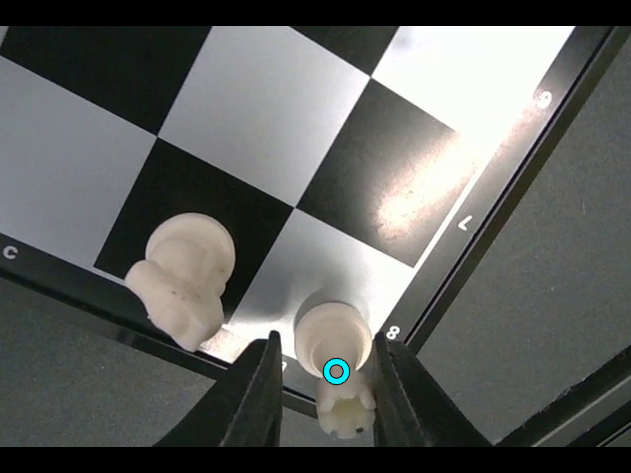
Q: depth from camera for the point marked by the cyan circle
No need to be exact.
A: 93 millimetres.
